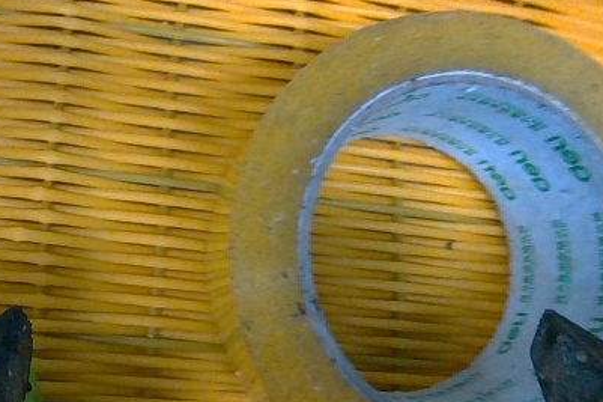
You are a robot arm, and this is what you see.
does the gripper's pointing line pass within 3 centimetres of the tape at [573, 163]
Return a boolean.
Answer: False
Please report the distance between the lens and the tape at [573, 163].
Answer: Around 14.5 centimetres
